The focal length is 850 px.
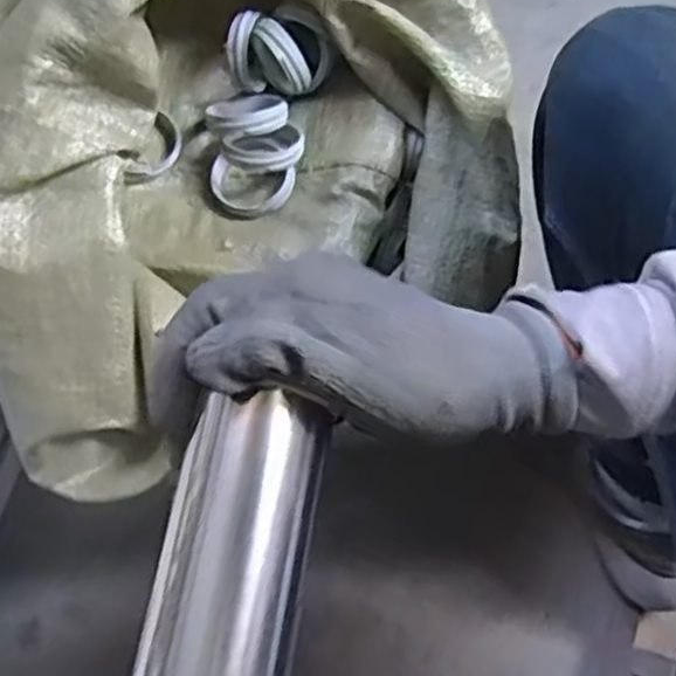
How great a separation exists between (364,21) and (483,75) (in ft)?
0.311

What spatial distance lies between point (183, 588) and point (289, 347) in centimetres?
10.0

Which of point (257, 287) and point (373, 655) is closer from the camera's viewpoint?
point (257, 287)

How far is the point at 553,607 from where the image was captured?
814 mm

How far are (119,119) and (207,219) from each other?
11.1 cm

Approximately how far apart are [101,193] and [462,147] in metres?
0.249

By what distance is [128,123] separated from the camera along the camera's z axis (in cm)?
53.4

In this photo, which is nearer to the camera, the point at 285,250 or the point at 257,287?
the point at 257,287

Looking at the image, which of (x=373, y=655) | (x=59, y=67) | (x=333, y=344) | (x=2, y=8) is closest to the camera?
(x=333, y=344)

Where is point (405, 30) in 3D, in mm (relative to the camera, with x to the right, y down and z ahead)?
(47, -215, 567)

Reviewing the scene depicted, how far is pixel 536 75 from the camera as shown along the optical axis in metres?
0.937

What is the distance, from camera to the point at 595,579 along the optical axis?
0.807 metres

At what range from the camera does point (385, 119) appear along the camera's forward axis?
2.003ft

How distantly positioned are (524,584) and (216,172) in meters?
0.474

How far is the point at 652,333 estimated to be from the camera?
1.075 ft

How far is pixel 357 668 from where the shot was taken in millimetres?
811

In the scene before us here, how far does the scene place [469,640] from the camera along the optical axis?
0.819 m

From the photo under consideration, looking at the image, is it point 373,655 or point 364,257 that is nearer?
point 364,257

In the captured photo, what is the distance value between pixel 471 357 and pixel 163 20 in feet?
1.503

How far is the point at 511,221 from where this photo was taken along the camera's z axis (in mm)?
599

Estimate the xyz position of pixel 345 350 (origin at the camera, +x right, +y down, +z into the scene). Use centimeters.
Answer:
(0.3, 0.3, 29.8)

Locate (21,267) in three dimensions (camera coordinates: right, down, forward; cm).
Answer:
(-18.7, -4.5, 52.3)

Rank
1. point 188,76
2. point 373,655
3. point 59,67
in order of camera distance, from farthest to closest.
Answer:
point 373,655, point 188,76, point 59,67
